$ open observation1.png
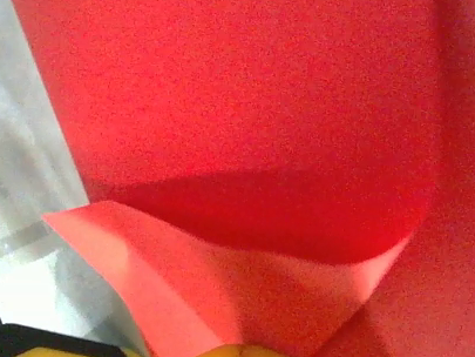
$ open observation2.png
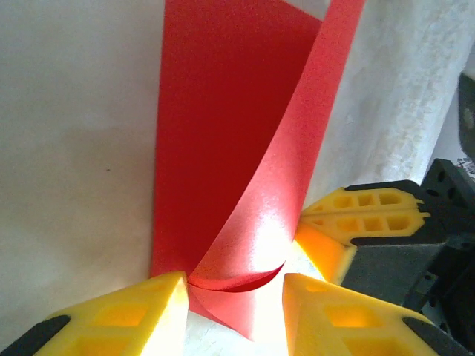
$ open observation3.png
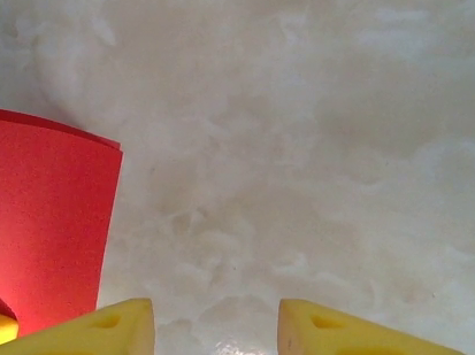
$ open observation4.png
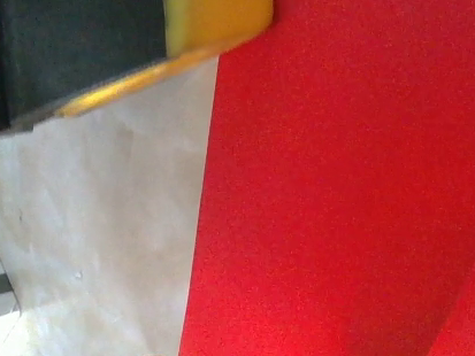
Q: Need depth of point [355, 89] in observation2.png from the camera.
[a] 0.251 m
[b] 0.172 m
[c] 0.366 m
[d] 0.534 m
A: b
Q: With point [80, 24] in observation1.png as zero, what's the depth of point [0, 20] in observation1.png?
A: 0.028 m
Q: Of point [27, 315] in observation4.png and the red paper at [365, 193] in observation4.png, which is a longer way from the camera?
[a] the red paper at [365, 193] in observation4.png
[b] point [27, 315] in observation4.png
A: b
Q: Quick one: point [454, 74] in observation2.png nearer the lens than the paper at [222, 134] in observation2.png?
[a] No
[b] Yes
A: a
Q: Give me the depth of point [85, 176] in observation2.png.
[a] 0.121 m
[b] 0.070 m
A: b
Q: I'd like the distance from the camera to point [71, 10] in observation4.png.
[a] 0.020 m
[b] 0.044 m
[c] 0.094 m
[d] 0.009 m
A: c
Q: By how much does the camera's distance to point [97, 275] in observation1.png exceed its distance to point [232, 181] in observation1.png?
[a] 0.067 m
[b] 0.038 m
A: a
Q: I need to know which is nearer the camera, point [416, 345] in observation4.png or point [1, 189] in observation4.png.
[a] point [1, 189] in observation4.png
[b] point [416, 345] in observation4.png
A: b
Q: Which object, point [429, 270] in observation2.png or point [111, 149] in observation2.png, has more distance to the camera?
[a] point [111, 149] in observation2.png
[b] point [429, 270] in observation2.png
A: b
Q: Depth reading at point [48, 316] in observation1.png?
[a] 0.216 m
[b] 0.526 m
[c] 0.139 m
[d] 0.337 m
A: a
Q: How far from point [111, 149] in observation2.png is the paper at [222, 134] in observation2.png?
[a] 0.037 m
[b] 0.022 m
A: a
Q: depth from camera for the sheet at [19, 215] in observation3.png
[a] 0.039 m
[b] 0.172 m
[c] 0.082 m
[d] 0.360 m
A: b
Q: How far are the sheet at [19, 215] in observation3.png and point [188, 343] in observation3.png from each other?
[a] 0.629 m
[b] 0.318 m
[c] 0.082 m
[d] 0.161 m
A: c
